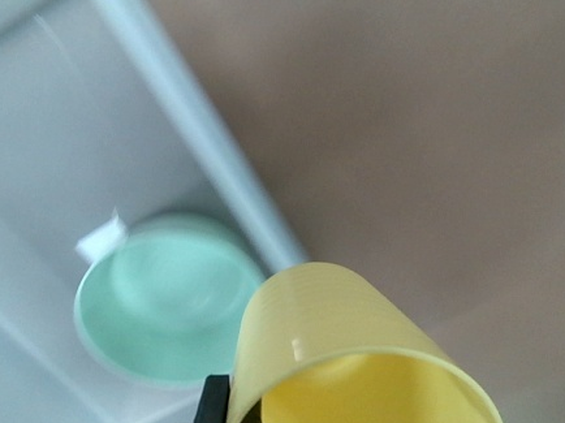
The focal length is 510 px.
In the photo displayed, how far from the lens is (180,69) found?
0.292m

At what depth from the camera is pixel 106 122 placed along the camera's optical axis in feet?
0.988

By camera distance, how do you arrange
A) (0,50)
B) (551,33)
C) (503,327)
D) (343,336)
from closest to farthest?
(343,336), (0,50), (551,33), (503,327)

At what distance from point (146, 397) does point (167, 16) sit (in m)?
0.294

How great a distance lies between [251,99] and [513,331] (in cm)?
28.1

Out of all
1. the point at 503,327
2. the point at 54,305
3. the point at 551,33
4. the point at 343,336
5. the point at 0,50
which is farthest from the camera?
the point at 503,327

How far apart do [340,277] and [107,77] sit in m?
0.189

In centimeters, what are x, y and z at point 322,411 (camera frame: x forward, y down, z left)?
(20.6, 8.2, -1.6)

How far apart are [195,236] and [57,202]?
93mm

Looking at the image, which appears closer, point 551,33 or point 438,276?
point 551,33

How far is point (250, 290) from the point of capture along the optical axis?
361 mm

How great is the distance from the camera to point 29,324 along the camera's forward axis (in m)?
0.362

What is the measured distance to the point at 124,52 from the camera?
284 millimetres

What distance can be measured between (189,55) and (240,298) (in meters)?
0.172

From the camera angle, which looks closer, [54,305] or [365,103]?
[365,103]

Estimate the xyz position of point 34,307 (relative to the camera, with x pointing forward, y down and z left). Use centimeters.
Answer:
(35.6, 7.0, 17.9)

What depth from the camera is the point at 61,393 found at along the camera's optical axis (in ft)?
1.274

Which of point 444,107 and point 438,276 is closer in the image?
point 444,107

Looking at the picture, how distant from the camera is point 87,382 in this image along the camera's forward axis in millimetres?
393

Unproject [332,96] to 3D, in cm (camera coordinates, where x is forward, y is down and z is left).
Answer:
(30.8, -7.0, -3.0)

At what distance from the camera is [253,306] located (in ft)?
0.644

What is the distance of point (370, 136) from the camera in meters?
0.322

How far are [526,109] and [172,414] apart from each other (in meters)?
0.352
